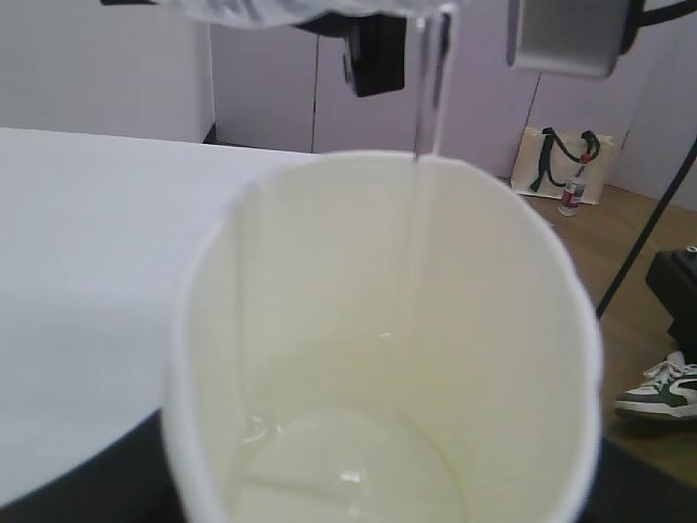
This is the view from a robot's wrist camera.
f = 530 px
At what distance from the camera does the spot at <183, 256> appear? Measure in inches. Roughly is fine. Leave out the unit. 13
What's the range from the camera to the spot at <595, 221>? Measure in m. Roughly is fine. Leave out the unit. 2.06
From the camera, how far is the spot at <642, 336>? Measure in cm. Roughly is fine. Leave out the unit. 148
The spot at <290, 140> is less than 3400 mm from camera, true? yes
